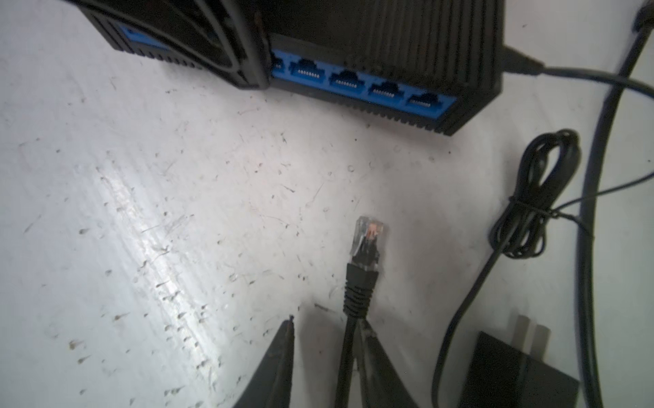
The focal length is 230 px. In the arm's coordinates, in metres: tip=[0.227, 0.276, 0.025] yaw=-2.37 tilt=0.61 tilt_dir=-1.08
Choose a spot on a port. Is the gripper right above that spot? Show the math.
Port: pixel (305, 70)
Going straight down, the gripper lands at: (316, 316)
Gap right in the picture ≈ -0.010 m
Gap up in the picture ≈ 0.092 m
Picture right, in the arm's axes = (cos(yaw), sin(yaw)) = (cos(-2.37), sin(-2.37)) = (-0.717, -0.697)
Picture up, in the arm's axes = (-sin(yaw), cos(yaw)) = (0.697, -0.717)
Move = gap right × picture right + gap up × picture up = -0.010 × (-0.717, -0.697) + 0.092 × (0.697, -0.717) = (0.071, -0.059) m
Goal = tip + move = (0.227, 0.276) + (0.071, -0.059) = (0.298, 0.217) m
Length of the move = √(0.071² + (-0.059)²) = 0.092 m
Lined up (within 0.02 m)? 0.092 ≥ 0.02, so no
